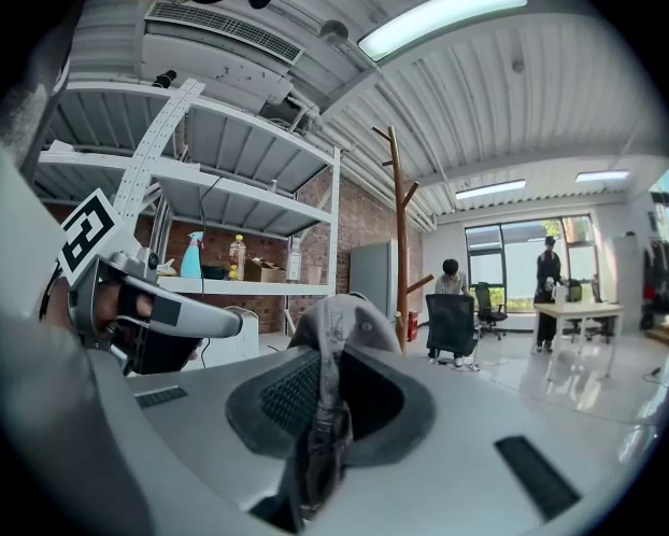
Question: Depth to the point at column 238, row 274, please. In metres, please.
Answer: ~0.647 metres

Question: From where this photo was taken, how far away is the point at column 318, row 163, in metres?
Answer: ~1.007 metres

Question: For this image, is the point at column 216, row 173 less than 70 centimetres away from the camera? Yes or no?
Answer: no

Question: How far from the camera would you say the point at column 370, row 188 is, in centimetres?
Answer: ~238.8 centimetres

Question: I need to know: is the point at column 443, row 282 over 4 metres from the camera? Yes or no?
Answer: no

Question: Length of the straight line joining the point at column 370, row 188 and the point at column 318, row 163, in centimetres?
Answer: ~162.6 centimetres

